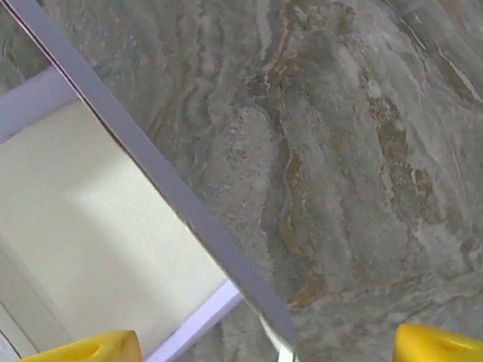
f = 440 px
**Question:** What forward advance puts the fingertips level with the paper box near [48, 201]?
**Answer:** 217 mm.

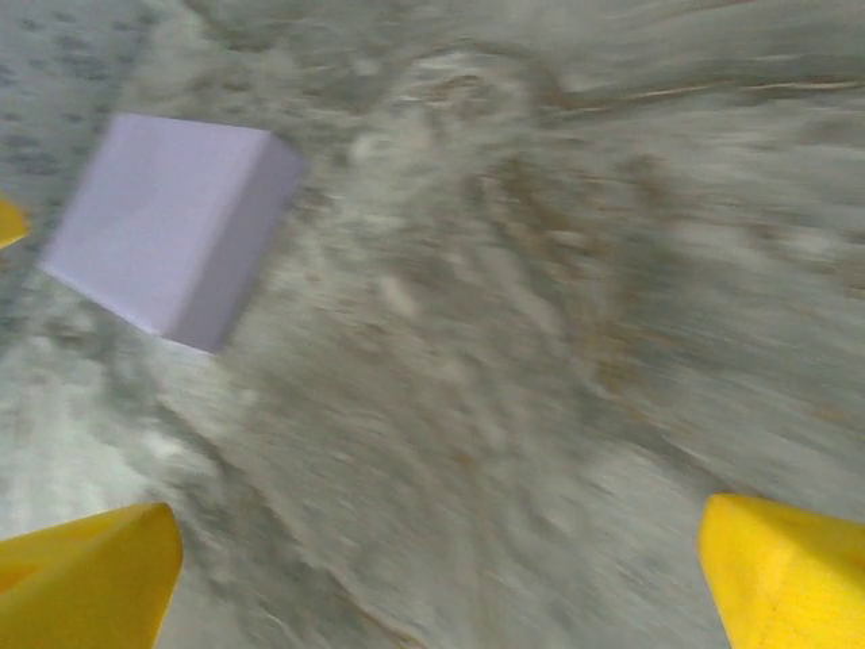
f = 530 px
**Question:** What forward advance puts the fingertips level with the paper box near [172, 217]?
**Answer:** 274 mm.

